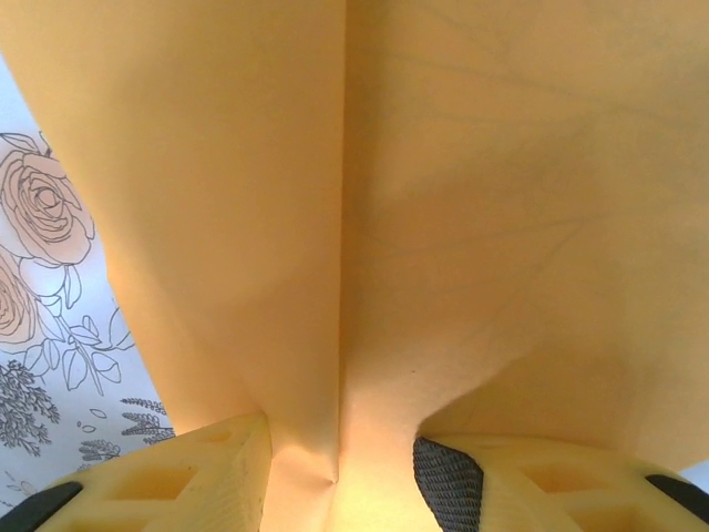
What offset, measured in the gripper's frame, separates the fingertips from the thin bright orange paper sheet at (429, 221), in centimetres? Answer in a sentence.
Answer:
Your fingertips get to the thin bright orange paper sheet if you move the hand 0.9 centimeters right, 5.1 centimeters up and 0.9 centimeters back.
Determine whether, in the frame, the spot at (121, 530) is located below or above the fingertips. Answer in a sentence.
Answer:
The spot at (121, 530) appears below the fingertips in the frame.
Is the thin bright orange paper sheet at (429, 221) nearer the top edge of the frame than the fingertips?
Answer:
Yes.
